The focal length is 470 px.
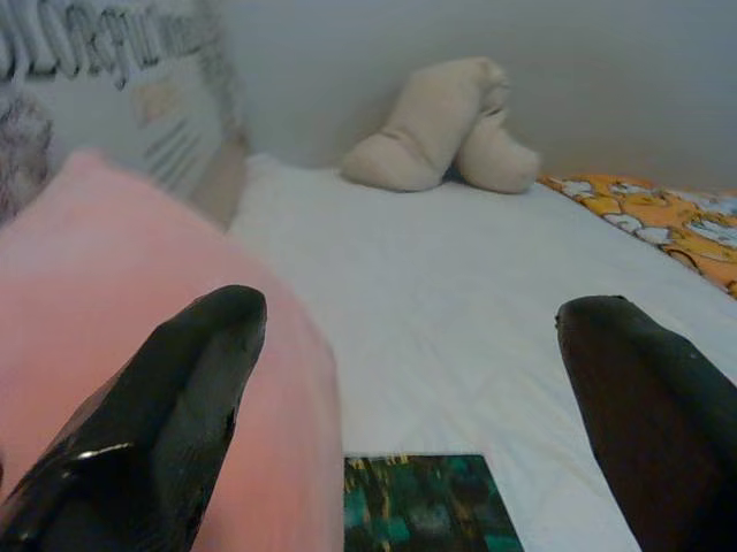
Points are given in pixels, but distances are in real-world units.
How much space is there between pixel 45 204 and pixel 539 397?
421 mm

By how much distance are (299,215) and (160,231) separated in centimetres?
59.3

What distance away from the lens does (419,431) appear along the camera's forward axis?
39.0 centimetres

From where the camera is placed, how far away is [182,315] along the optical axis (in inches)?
3.31

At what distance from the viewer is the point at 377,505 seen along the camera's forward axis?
31.2 cm

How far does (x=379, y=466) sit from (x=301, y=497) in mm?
179

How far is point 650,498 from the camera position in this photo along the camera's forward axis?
0.070 metres

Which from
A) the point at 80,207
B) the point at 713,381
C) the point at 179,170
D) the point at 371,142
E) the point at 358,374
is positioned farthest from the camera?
the point at 371,142

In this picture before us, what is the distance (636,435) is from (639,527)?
0.56 inches

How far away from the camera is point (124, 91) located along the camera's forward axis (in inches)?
17.98

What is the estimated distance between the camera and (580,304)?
97 mm

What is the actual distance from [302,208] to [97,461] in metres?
0.825

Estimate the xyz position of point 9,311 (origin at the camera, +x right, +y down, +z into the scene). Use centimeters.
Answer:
(-12.2, 1.1, 15.7)

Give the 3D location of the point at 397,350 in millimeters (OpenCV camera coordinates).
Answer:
(26, 77, 501)

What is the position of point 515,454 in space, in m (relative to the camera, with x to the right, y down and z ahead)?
(0.115, 0.144, 0.381)

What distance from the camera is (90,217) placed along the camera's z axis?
230 mm

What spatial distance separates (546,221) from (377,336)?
56.0 cm

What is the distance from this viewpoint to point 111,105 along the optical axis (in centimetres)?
41.9

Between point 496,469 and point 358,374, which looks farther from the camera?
point 358,374

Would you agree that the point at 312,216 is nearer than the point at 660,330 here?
No

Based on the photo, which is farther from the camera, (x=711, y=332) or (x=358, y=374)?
(x=711, y=332)

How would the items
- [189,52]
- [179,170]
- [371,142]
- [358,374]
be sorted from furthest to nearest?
[371,142] → [189,52] → [179,170] → [358,374]

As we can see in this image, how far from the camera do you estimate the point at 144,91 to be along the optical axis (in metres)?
0.512
